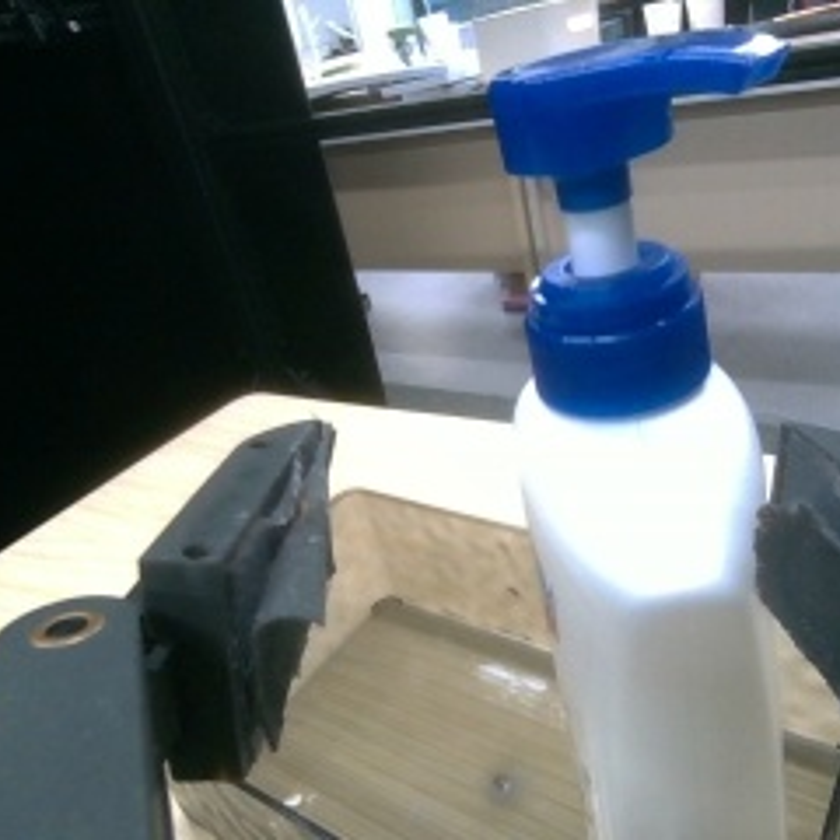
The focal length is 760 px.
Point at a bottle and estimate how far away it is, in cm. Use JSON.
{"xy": [642, 456], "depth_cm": 14.0}
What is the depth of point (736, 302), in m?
2.081
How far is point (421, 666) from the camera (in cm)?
38.2
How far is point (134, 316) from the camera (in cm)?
141.9
